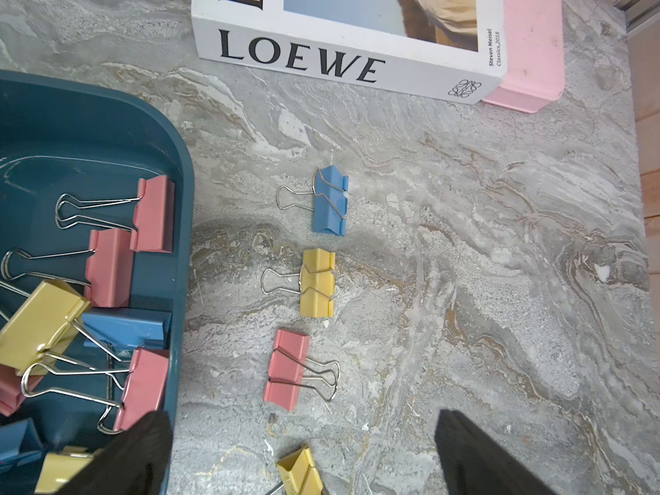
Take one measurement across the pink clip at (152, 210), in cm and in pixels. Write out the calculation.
Physical size: about 5.1 cm
Edges: (150, 251), (155, 177)
Size in pixels = sqrt((155 - 150)^2 + (251 - 177)^2) = 74 px
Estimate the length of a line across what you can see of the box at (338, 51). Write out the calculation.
Physical size: about 27.4 cm
Edges: (197, 51), (505, 51)
Size in pixels = 505 - 197 = 308 px
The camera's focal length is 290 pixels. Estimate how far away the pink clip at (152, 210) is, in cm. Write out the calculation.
Distance = focal length * physical size / size in pixels = 290 * 5.1 / 74 = 20.0 cm
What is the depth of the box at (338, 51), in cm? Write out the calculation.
Distance = focal length * physical size / size in pixels = 290 * 27.4 / 308 = 25.8 cm
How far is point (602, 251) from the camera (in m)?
0.325
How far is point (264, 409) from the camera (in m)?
0.231
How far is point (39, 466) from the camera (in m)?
0.192
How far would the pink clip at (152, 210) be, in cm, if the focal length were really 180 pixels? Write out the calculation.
Distance = focal length * physical size / size in pixels = 180 * 5.1 / 74 = 12.4 cm
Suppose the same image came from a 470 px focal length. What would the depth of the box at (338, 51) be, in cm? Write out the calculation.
Distance = focal length * physical size / size in pixels = 470 * 27.4 / 308 = 41.8 cm
